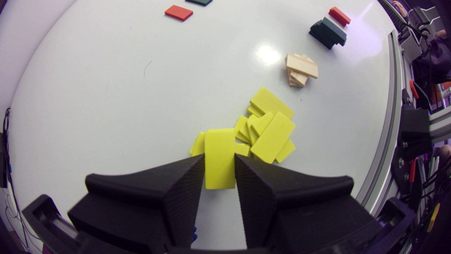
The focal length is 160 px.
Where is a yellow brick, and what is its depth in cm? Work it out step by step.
Location: (220, 138)
Endpoints: (219, 129), (220, 189)
Size in the image = sqrt((220 - 219)^2 + (189 - 129)^2) = 60 px
Actual size: about 5.0 cm
Depth = focal length * actual size / size in the image = 160 * 5.0 / 60 = 13.3 cm
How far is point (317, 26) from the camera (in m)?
0.168
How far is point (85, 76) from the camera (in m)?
0.178
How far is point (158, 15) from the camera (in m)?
0.201
